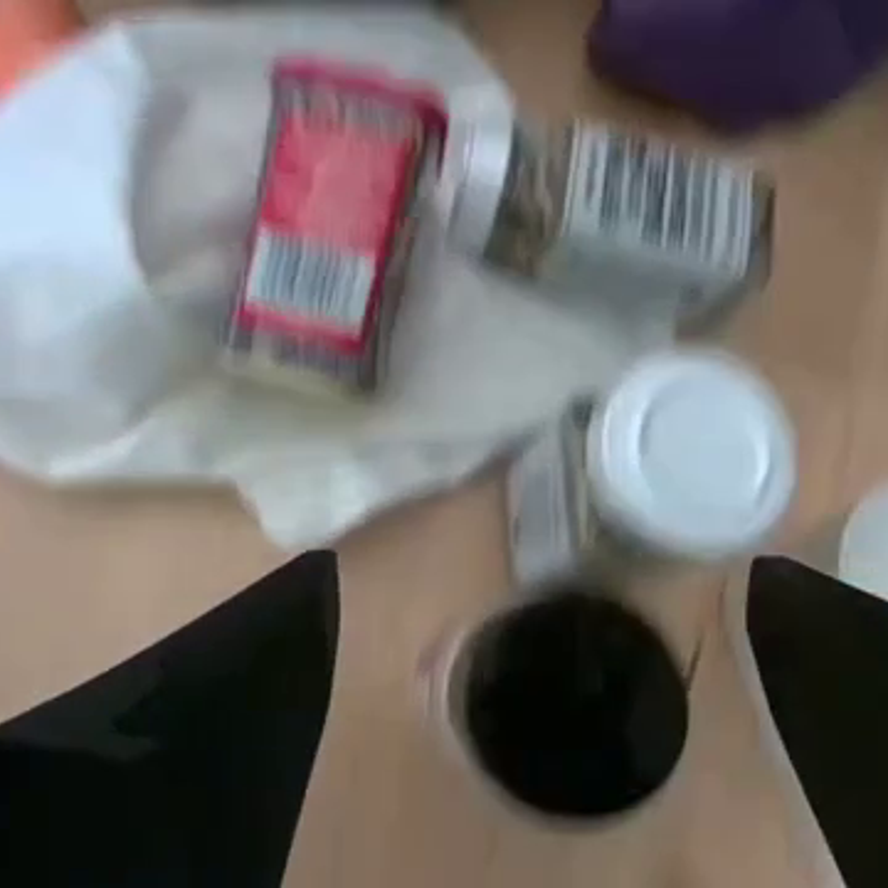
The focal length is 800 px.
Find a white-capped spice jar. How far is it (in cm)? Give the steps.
Position in the image: (600, 210)
Edge pixels: (459, 186), (771, 250)
Span in the image = sqrt((771 - 459)**2 + (250 - 186)**2) = 318 px
Actual span ~ 10.6 cm
Distance = focal length * actual span / span in the image = 800 * 10.6 / 318 = 26.7 cm
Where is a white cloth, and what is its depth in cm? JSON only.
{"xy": [35, 282], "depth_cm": 20.7}
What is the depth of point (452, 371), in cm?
25.8
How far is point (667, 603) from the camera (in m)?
0.275
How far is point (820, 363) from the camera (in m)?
0.309
